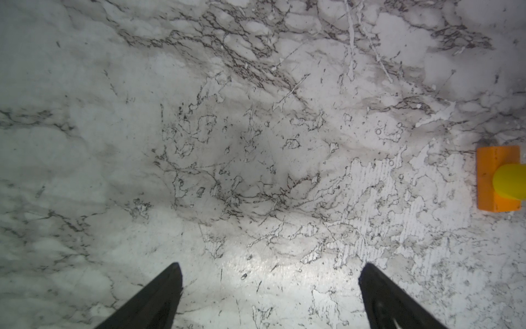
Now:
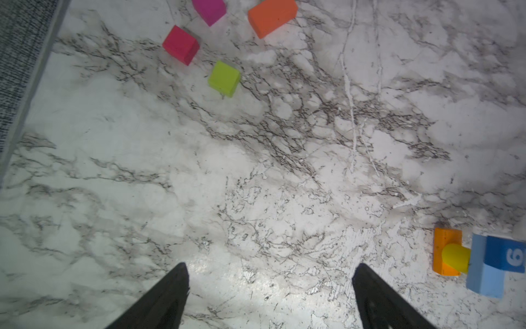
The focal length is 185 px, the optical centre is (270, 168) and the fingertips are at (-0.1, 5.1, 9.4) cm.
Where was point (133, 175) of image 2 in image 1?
[9, 116]
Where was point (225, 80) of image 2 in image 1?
out of view
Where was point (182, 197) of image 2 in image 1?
[94, 143]
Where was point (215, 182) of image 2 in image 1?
[143, 114]
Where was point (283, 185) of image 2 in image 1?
[251, 109]
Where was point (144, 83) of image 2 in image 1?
out of view
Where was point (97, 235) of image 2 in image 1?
out of view
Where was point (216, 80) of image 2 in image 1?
out of view
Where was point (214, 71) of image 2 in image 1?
out of view
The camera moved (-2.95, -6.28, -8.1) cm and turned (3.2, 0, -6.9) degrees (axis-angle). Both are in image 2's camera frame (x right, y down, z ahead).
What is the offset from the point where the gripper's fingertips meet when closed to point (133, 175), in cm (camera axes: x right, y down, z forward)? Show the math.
Same point in image 1: (9, 116)
Lens distortion: small
Without the rotation = (9, 116) rotated by (-3.2, 0, 6.9) degrees = (21, 97)
Disparity in x = 21 - 133 = -112 px
Pixels from centre = 21 - 270 = -249 px
Depth = (focal length × move right - pixels from centre × move ahead) / disparity = (185 × (-2.95) - (-249) × (-8.1)) / (-112) = (-545.75 - 2016.9) / (-112) = -2562.65 / (-112) = 22.9 cm
Right of the camera ≈ -17.1 cm
Down from the camera ≈ 0.7 cm
Offset = (right, down, depth) - fingertips = (-17.1, 0.7, 22.9) - (-0.1, 5.1, 9.4) = (-17.0, -4.4, 13.5) cm
Would the fingertips close on that exact spot? no
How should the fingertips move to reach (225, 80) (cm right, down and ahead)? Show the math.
Same point in image 1: out of view, so can't triangulate
Estimated depth ≈ 22.9 cm
Right of the camera ≈ -5.7 cm
Down from the camera ≈ -10.3 cm
Offset = (right, down, depth) - fingertips = (-5.7, -10.3, 22.9) - (-0.1, 5.1, 9.4) = (-5.6, -15.4, 13.5) cm
Would the fingertips close on that exact spot? no
